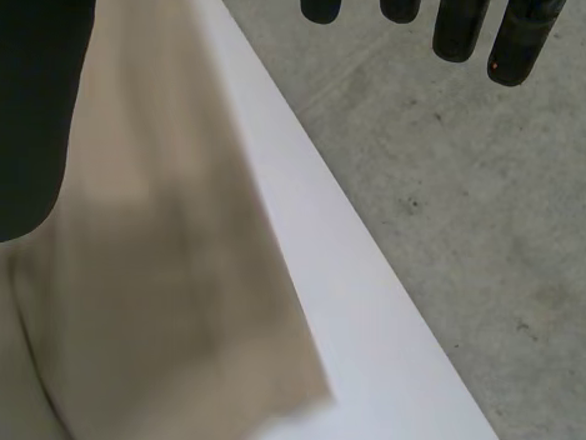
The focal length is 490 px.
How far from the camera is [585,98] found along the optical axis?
544 millimetres

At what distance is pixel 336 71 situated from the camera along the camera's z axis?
2.274 feet

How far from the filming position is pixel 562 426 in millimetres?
601

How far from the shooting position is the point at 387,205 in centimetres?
67.9

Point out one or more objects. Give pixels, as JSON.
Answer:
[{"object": "cloth", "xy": [159, 311]}]

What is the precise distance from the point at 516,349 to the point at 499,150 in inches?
9.83

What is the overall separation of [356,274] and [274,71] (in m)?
0.339

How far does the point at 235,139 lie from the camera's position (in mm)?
581

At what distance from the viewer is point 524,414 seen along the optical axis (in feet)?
2.039

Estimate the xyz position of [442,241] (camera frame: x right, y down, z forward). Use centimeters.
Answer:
(19.8, 2.8, 64.6)

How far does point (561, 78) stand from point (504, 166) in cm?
12.0

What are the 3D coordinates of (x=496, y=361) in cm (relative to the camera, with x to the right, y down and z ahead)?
(26.1, 18.1, 63.1)

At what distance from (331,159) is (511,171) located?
0.803 feet

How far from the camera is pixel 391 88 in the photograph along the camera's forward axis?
25.82 inches

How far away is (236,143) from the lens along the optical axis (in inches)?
22.85
